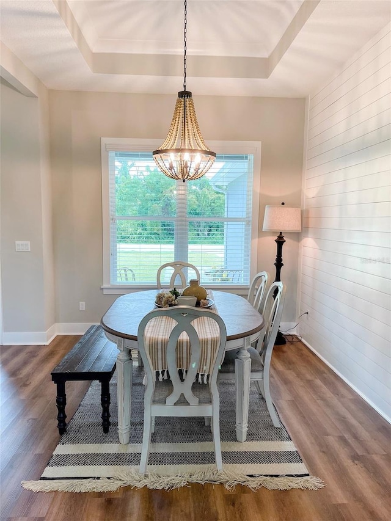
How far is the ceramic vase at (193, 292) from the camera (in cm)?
236.9
